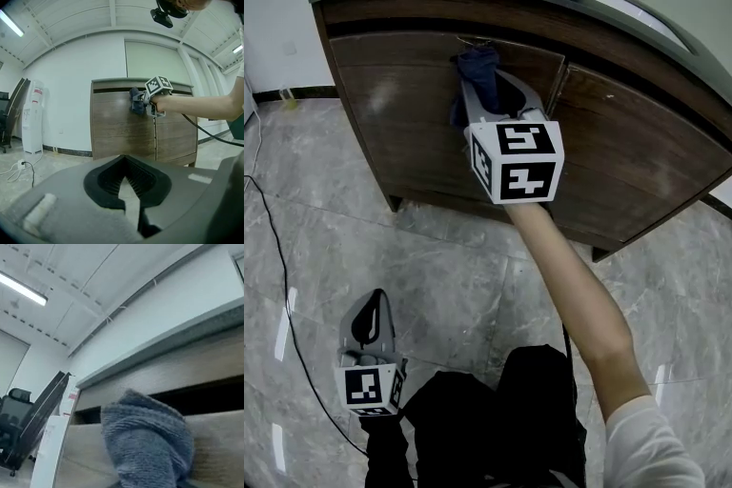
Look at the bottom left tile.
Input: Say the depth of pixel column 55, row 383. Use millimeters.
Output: 2579 mm from the camera.
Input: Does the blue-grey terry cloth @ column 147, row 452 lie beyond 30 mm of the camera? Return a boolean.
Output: true
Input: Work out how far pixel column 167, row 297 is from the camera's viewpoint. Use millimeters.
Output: Around 1544 mm.
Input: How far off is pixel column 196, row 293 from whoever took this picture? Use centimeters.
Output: It's 119.5 cm away.
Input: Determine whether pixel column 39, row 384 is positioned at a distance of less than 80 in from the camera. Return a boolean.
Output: false
